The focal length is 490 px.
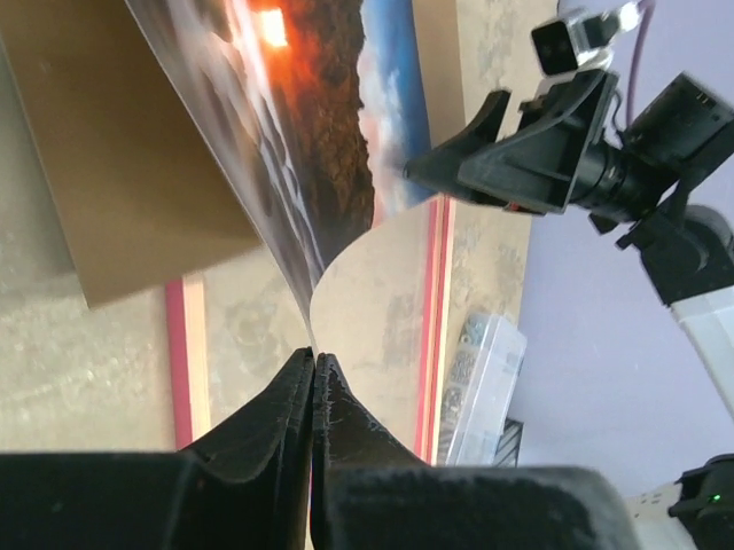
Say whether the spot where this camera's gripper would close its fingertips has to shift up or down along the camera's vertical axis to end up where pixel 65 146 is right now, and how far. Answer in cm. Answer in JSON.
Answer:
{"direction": "up", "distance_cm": 8.8}

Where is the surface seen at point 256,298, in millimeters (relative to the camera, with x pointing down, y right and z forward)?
(17, -80, 351)

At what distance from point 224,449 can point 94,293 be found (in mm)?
207

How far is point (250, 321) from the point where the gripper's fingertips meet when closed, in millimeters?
215

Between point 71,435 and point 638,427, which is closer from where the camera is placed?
point 71,435

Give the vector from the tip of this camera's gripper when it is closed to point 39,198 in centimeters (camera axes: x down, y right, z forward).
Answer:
(-6.3, -14.3, 8.2)

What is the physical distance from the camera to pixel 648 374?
781 mm

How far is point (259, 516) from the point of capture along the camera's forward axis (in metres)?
0.047

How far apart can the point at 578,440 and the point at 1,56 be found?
0.921 meters

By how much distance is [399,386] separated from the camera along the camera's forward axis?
536 mm

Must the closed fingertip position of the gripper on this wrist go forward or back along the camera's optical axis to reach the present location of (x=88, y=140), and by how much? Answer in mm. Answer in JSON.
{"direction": "forward", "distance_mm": 89}

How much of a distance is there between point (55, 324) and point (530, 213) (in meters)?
0.339

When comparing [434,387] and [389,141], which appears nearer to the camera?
[389,141]

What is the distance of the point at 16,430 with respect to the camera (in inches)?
9.30

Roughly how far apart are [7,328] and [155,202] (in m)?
0.095

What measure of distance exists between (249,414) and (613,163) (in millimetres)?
385

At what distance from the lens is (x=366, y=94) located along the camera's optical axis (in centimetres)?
39.5

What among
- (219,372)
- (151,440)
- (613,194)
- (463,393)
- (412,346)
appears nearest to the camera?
(151,440)

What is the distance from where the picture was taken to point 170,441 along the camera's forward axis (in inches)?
12.24

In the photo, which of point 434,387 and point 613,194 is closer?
point 613,194

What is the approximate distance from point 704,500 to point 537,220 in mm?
506

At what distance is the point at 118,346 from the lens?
0.273 metres

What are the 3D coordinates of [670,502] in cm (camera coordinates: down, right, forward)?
(21.5, 28.6, 47.2)

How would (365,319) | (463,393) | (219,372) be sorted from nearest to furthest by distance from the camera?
(219,372) < (365,319) < (463,393)

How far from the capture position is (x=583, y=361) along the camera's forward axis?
2.755 ft

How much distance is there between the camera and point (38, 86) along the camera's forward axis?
8.53 inches

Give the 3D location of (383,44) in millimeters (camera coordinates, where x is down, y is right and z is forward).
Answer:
(-190, 13, 407)
